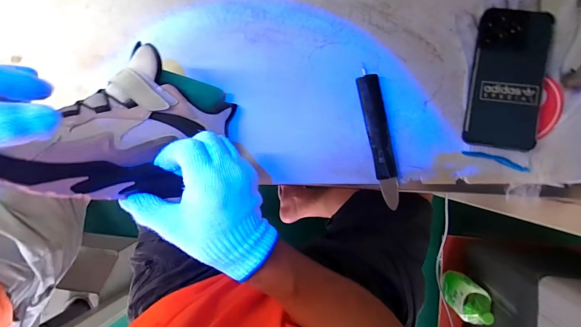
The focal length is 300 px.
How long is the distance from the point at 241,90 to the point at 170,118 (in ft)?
0.357

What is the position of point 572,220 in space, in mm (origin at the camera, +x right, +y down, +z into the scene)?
(375, 76, 385)

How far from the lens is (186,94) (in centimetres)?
35.2

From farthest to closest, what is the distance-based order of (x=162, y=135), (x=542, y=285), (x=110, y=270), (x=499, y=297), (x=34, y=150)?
(x=110, y=270), (x=499, y=297), (x=542, y=285), (x=162, y=135), (x=34, y=150)

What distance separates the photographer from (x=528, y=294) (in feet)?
2.044

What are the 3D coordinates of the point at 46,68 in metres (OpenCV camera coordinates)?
(-0.331, -0.130, 0.431)

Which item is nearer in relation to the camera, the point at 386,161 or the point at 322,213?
the point at 386,161

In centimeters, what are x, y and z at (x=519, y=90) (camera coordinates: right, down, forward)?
(26.6, -8.5, 33.5)

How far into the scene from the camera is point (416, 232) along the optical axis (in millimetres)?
558

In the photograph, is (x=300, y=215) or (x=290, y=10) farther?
(x=300, y=215)

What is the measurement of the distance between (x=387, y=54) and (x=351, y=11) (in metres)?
0.074

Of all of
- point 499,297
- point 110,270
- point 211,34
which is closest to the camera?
point 211,34

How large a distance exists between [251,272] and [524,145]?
34.0 centimetres

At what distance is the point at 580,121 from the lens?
0.304 m

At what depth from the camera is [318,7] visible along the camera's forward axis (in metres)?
0.386

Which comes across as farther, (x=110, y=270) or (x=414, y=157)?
(x=110, y=270)

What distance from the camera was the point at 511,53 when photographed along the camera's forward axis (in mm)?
337

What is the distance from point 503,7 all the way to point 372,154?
23.9 cm

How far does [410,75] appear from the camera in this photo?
37.8 cm

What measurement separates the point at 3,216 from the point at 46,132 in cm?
56.4

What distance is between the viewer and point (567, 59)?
1.054 ft

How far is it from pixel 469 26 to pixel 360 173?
0.746 ft

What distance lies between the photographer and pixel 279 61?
395 mm
